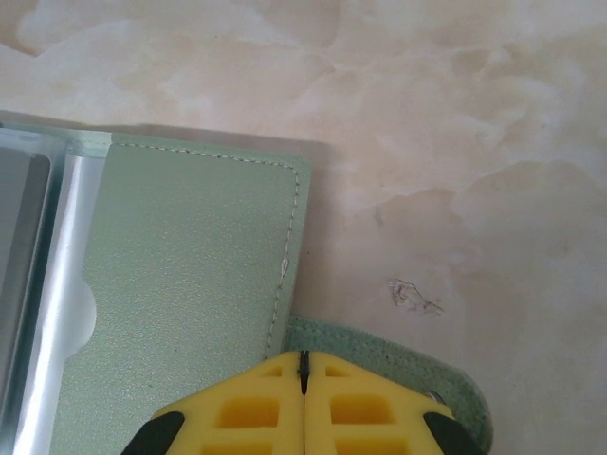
- How far away from the viewer does the point at 76,426 sit? Measure in centimetres. Round it.
- I'd estimate 10 cm.
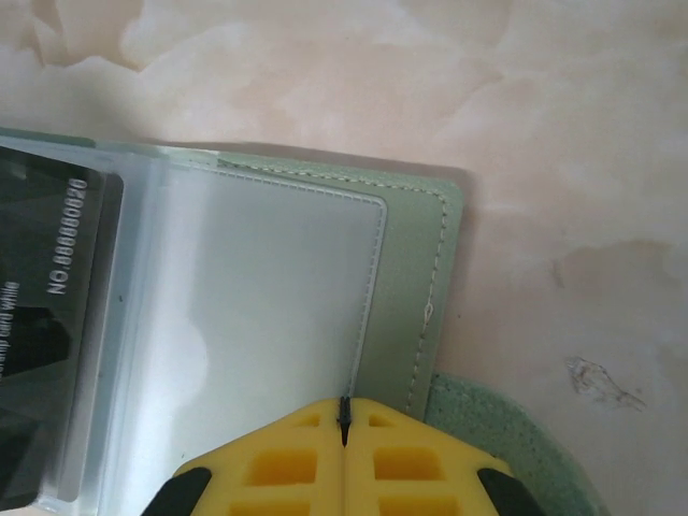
- How far away from the viewer does the point at 489,434 sit? Measure in centimetres. Round it.
- I'd estimate 9 cm.
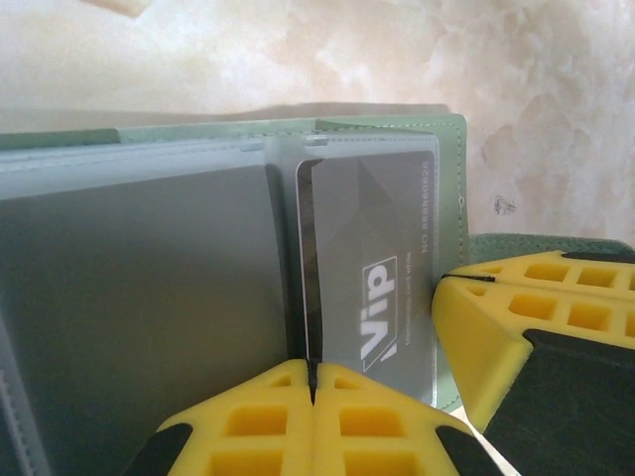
- How far away from the viewer does the point at 619,403 sit? Measure in centimetres. Round it.
- I'd estimate 8 cm.
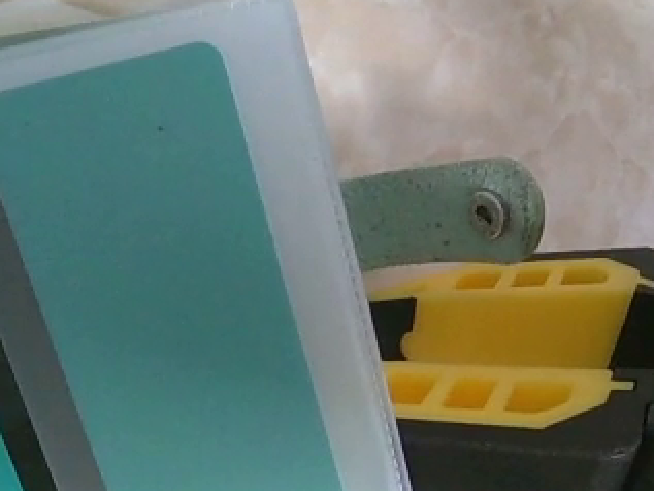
- How far away from the viewer does the point at 456,442 sit? Measure in centimetres. Round it.
- I'd estimate 12 cm.
